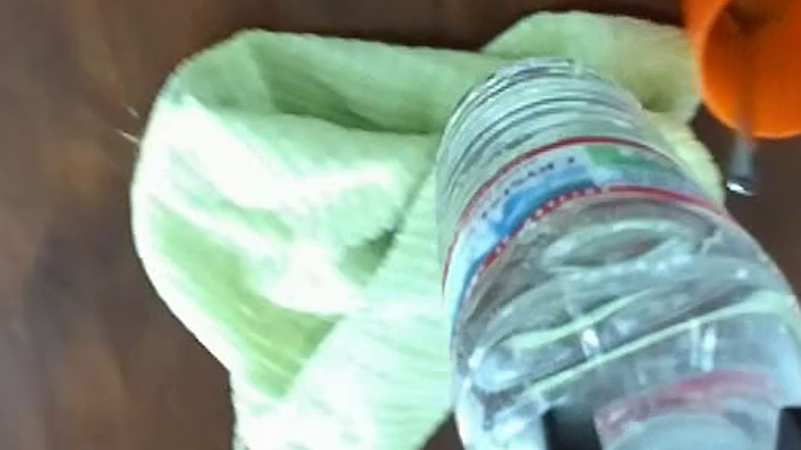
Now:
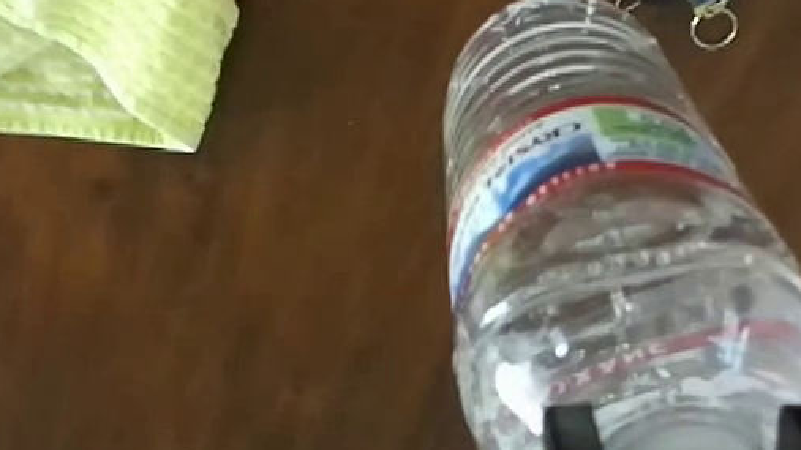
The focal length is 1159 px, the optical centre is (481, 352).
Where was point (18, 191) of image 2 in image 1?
hidden
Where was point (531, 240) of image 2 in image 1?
moved
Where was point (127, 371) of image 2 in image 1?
out of view
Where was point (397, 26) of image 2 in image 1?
out of view
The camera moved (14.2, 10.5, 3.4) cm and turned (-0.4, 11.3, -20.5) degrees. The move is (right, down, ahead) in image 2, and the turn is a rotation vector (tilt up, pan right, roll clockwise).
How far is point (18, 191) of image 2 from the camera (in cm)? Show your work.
In image 1: hidden, so can't triangulate
Depth by eye ≈ 61.7 cm
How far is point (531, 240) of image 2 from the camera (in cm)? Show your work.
In image 1: it moved, so can't triangulate
Depth by eye ≈ 20.3 cm
